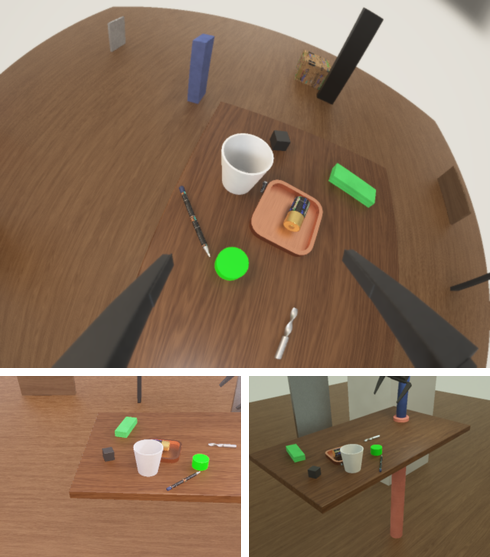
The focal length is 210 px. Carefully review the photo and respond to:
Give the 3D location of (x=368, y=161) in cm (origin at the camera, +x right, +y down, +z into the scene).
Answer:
(37.3, -6.8, 56.9)

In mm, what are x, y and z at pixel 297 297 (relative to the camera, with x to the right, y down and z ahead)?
(90, 196, 326)

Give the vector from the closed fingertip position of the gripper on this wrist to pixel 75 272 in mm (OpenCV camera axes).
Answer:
(-995, 471, 779)

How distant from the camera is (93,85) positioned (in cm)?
169.2

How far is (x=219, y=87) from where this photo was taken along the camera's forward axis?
2.036m

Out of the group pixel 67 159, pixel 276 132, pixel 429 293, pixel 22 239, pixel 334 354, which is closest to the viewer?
pixel 334 354

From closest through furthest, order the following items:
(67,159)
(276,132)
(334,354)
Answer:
(334,354) < (276,132) < (67,159)

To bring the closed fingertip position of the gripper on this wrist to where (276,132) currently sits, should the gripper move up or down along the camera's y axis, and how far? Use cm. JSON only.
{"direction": "up", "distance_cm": 15.9}

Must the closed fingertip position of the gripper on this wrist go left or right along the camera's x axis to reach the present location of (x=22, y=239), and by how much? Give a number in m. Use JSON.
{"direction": "left", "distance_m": 1.504}

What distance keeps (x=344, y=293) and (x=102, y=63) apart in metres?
3.006

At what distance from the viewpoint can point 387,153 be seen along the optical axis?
2.202 meters

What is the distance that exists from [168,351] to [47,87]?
290.1cm

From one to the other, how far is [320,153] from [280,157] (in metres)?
0.121

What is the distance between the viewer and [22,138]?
1174 mm

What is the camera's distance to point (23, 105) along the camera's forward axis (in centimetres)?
134.6

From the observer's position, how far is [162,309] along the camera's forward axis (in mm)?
269

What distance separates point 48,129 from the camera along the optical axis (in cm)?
130.1

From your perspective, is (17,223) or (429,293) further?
(429,293)

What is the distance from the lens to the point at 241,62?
244.5 centimetres

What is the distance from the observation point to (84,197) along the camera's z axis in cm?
114.0

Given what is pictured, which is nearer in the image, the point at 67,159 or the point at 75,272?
the point at 75,272

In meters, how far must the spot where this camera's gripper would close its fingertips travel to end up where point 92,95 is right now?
2.326

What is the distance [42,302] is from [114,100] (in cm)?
174.1

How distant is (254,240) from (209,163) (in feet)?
0.585

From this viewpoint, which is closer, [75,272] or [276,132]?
[276,132]

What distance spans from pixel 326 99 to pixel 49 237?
3.010 meters

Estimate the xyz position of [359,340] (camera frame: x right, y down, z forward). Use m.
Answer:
(0.222, 0.304, 0.295)
